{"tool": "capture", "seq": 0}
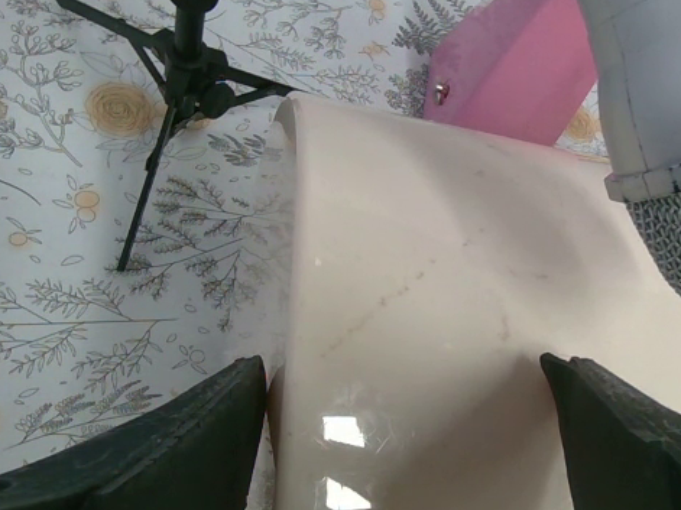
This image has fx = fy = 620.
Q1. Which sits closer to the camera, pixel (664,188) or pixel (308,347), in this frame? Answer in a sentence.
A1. Of pixel (664,188) and pixel (308,347), the camera is closer to pixel (664,188).

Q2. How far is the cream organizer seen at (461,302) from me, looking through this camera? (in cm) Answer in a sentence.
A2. The cream organizer seen at (461,302) is at a depth of 14.3 centimeters.

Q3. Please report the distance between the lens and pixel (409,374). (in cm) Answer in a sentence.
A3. From the viewpoint of this photo, pixel (409,374) is 13.2 centimeters away.

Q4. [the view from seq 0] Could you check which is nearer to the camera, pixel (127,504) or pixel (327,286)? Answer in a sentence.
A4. Comparing pixel (127,504) and pixel (327,286), the smaller distance from the camera belongs to pixel (127,504).

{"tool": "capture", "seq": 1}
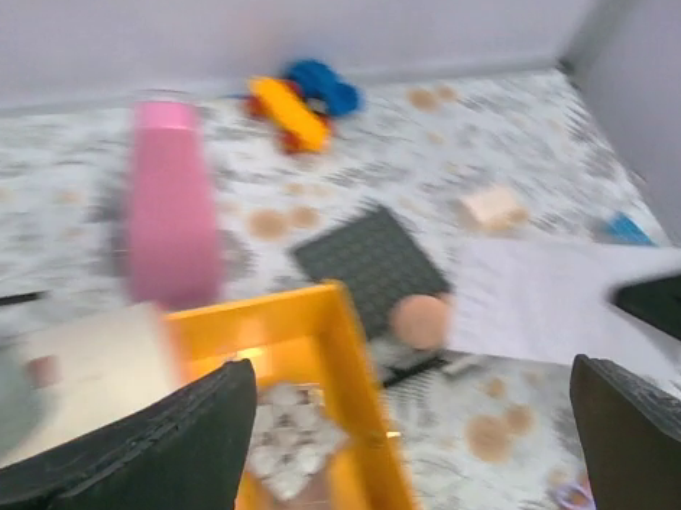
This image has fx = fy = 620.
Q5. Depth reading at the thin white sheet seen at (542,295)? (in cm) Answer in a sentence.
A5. The thin white sheet seen at (542,295) appears at a camera distance of 39.0 centimeters.

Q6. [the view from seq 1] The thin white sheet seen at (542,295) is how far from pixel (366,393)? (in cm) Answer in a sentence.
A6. The straight-line distance between pixel (366,393) and the thin white sheet seen at (542,295) is 13.8 centimeters.

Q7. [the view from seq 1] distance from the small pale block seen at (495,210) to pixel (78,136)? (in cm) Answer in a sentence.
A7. The estimated distance from pixel (78,136) to the small pale block seen at (495,210) is 45.2 centimeters.

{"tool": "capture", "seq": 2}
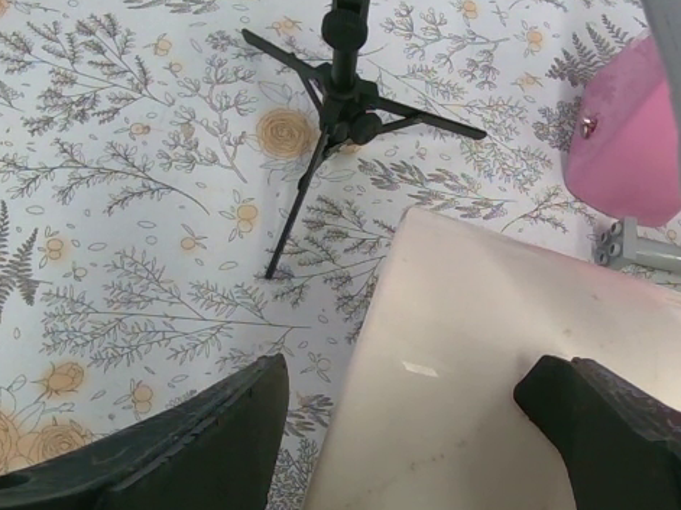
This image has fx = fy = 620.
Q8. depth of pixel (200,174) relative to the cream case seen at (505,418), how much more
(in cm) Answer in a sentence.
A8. The front-to-back separation from the cream case seen at (505,418) back to pixel (200,174) is 29.2 centimeters.

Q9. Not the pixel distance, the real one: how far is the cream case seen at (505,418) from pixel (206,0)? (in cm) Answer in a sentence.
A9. A straight line from the cream case seen at (505,418) to pixel (206,0) would be 43.2 centimeters long.

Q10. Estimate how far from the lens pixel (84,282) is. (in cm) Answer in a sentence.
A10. The scene depth at pixel (84,282) is 40.1 centimeters.

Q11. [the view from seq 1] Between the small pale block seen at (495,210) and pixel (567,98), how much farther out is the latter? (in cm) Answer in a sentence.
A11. The additional distance from the camera to pixel (567,98), beyond the small pale block seen at (495,210), is 18.2 centimeters.

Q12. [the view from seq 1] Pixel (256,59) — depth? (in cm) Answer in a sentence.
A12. The distance from the camera to pixel (256,59) is 76.2 centimeters.

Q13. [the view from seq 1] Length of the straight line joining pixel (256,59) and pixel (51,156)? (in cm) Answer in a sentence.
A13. Pixel (51,156) lies at a distance from pixel (256,59) of about 24.8 centimeters.

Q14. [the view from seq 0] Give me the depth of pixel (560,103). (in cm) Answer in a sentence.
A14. The distance between the lens and pixel (560,103) is 40.2 centimeters.

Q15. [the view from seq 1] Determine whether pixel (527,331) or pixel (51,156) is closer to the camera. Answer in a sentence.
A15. Measured from the camera, the closer of pixel (527,331) and pixel (51,156) is pixel (527,331).

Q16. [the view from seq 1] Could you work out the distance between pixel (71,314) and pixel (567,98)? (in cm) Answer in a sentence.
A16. The distance separating pixel (71,314) and pixel (567,98) is roughly 70.3 centimeters.

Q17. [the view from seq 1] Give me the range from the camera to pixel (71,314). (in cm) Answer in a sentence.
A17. The picture puts pixel (71,314) at a depth of 58.6 centimeters.

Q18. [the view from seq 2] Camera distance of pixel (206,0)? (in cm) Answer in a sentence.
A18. From the lens, pixel (206,0) is about 48.4 centimeters away.

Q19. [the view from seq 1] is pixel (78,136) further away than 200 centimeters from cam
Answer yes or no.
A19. no

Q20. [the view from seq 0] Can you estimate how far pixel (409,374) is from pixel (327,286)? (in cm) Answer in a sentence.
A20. From pixel (327,286) to pixel (409,374) it is 2.6 centimeters.

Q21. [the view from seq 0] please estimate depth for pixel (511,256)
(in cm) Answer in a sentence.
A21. Along the camera's viewing axis, pixel (511,256) is 15.5 centimeters out.

